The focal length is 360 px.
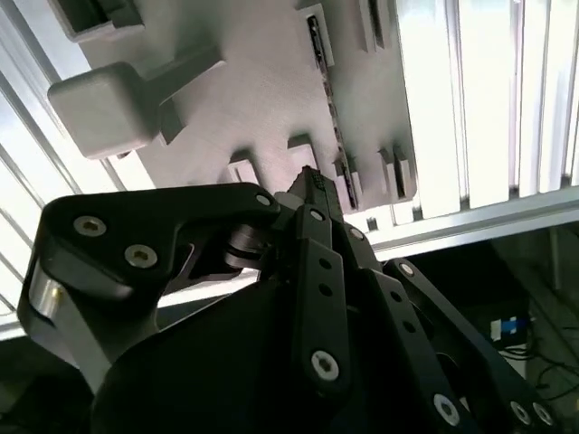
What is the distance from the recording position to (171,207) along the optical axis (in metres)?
0.09

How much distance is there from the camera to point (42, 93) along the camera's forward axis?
0.27 m

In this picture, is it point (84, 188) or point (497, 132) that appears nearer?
point (497, 132)

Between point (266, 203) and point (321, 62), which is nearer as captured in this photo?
point (266, 203)

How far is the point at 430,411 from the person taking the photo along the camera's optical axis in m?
0.06

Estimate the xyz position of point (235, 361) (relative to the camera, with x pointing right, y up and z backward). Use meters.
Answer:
(-0.010, -0.027, -0.067)

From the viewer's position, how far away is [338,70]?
24.4 centimetres

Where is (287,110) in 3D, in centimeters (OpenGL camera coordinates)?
(-0.1, 7.5, -25.9)

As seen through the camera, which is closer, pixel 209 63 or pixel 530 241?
pixel 209 63

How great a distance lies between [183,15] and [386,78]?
0.462 feet

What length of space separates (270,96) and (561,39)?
0.20m

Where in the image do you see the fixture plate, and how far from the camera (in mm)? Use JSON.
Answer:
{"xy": [262, 100], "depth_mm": 256}

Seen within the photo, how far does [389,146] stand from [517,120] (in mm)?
95

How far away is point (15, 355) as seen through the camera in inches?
55.72

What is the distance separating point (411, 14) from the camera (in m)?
0.23

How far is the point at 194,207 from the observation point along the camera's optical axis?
0.10 metres

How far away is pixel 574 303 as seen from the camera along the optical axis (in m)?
1.12

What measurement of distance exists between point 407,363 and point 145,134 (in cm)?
11.2
